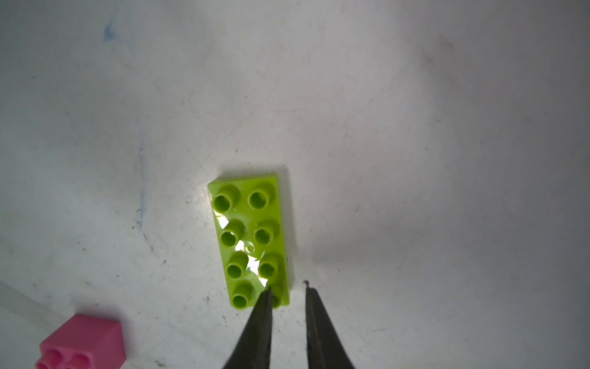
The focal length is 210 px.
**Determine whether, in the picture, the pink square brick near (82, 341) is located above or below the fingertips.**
below

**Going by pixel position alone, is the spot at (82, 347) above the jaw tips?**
no

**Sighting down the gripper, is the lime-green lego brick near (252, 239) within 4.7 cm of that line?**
yes

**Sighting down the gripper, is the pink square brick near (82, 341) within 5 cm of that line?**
no

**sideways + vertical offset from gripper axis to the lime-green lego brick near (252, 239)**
1.8 cm to the left; 2.3 cm up

